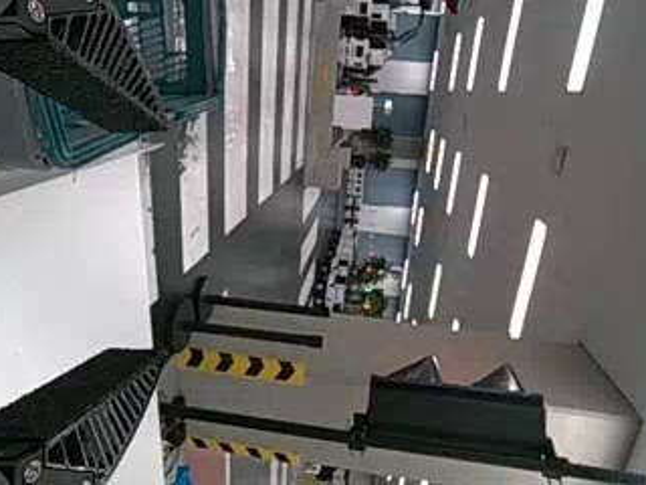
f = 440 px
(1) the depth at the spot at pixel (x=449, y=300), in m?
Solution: Approx. 7.661 metres.
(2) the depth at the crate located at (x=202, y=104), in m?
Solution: Approx. 0.469 metres.
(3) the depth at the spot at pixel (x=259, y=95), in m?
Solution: Approx. 3.821 metres.
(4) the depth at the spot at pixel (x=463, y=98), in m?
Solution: Approx. 8.634 metres.
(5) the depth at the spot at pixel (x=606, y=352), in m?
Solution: Approx. 2.800 metres.
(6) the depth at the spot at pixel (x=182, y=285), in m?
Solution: Approx. 2.680 metres.
